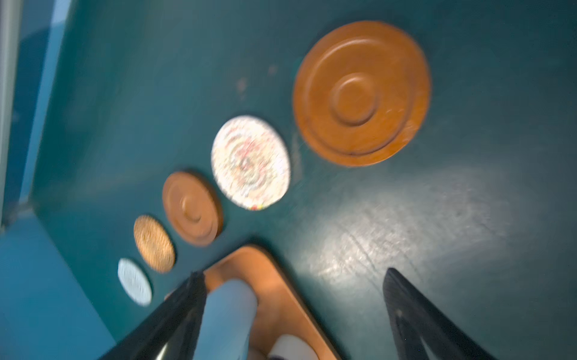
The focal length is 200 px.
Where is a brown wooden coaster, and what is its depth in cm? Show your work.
Pixel: (361, 94)
Edge pixels: (299, 68), (423, 118)
Size in pixels = √((423 - 299)² + (118 - 68)²) = 134 px
Real size ≈ 11.1 cm
Depth = focal length · real size / size in pixels = 200 · 11.1 / 134 = 16.6 cm
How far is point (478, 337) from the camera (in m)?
0.187
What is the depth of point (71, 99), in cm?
37.8
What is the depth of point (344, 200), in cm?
20.7
